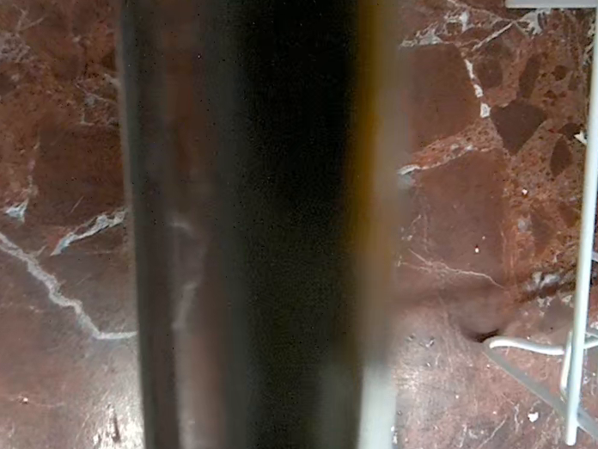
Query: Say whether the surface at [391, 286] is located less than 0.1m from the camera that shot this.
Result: No
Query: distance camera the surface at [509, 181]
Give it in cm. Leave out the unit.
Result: 29.1
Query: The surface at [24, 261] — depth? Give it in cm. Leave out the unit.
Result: 19.8
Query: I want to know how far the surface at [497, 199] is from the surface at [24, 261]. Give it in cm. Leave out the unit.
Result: 21.3
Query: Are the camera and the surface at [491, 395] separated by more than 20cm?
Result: Yes
